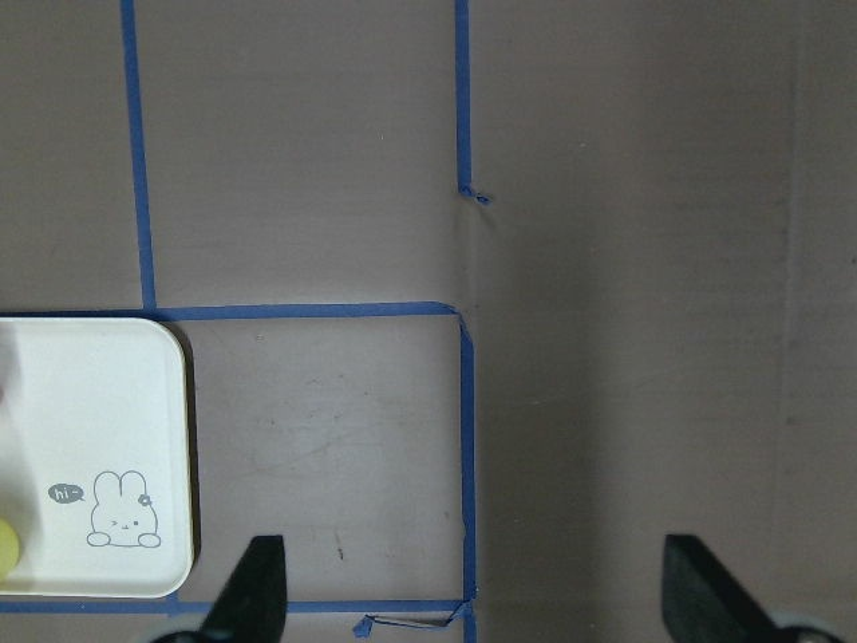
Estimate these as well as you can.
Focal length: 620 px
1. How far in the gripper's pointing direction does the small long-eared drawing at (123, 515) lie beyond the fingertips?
31 centimeters from the fingertips.
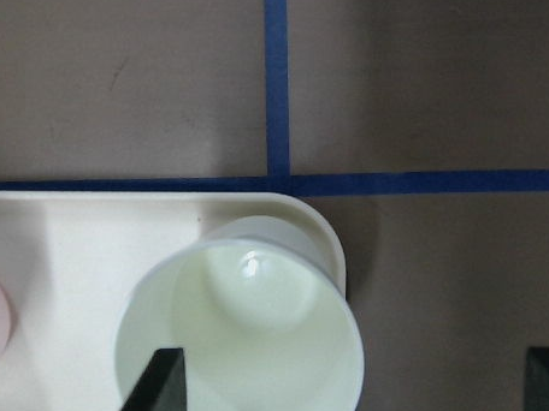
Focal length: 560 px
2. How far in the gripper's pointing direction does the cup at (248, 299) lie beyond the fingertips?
7 centimeters from the fingertips.
